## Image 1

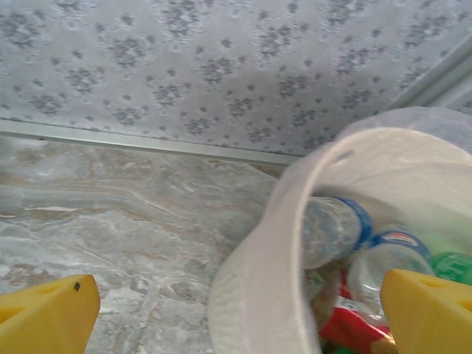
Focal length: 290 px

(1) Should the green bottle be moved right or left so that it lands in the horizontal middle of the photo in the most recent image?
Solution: left
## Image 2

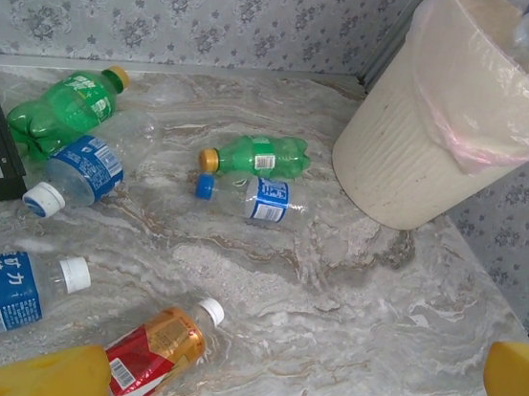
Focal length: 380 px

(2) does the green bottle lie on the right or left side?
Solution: left
